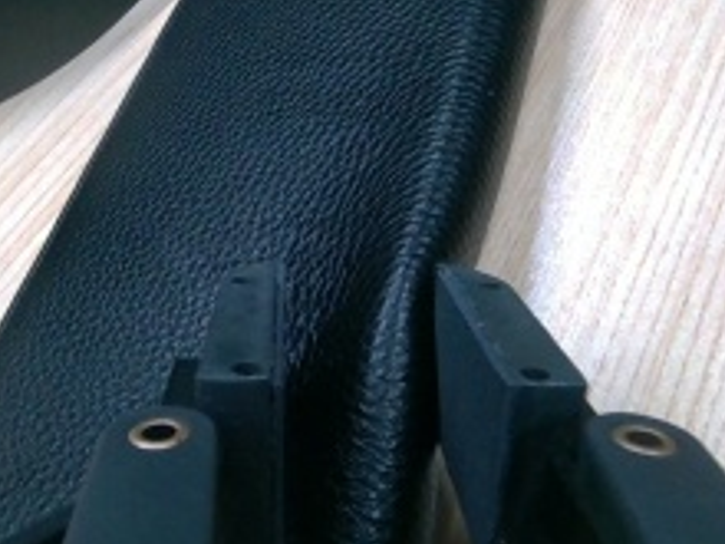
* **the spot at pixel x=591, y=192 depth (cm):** 14
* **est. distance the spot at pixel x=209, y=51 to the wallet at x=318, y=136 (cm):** 5
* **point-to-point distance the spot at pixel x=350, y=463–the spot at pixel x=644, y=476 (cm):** 3
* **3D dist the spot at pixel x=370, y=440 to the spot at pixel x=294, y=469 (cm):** 1
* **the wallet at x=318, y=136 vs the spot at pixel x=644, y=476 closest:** spot at pixel x=644, y=476
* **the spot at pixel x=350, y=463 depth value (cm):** 9
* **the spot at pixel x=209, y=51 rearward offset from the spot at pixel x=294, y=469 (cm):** 8
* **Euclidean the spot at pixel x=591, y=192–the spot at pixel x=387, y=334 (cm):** 7
